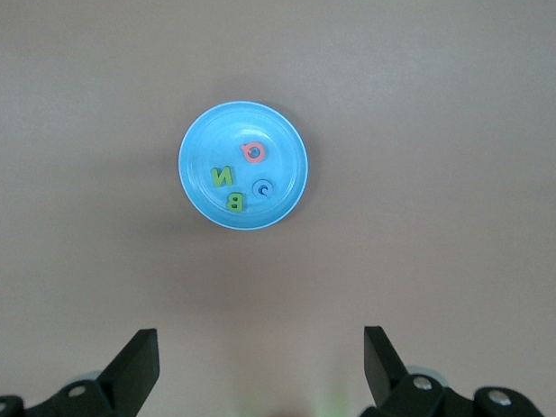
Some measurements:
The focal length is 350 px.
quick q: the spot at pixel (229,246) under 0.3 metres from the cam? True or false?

false

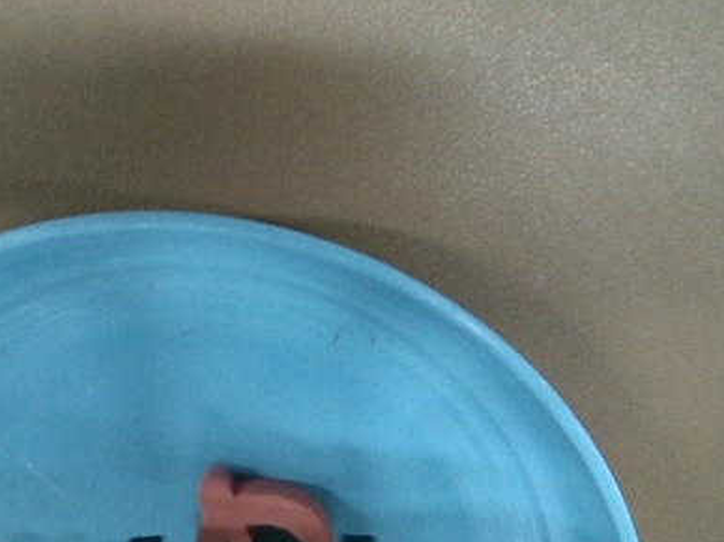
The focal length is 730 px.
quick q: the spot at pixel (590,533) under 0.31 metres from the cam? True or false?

true

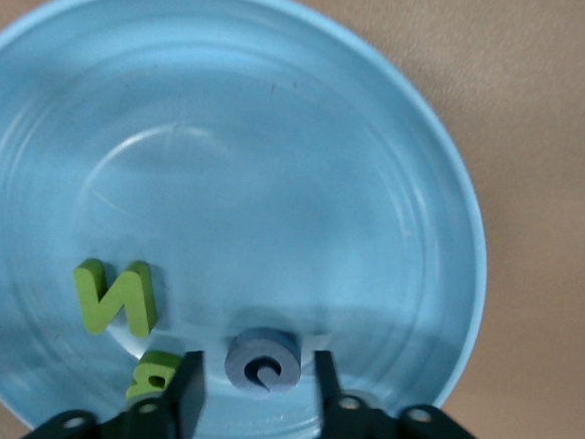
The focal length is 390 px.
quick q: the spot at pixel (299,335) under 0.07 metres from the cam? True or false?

false

